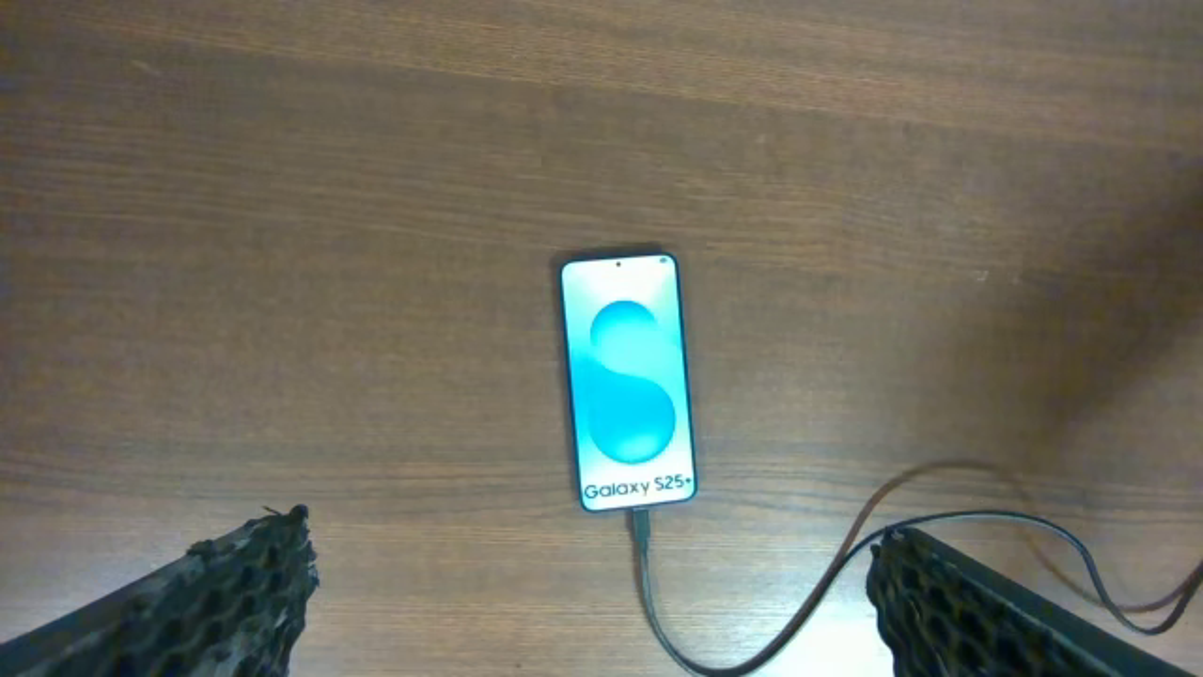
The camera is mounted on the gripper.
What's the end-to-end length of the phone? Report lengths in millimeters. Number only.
158
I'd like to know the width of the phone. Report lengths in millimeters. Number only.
74
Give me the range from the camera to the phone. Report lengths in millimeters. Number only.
385
